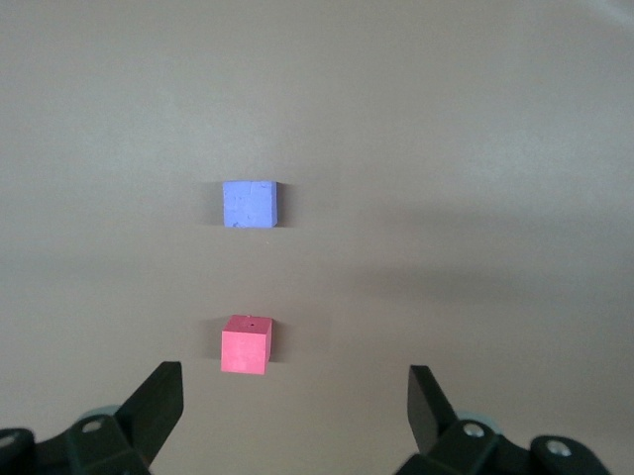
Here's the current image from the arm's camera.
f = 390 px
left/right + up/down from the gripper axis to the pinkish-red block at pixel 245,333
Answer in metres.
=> 0.091 metres to the left; 0.093 metres down
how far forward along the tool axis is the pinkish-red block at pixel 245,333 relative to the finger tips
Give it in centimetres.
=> 34.5 centimetres
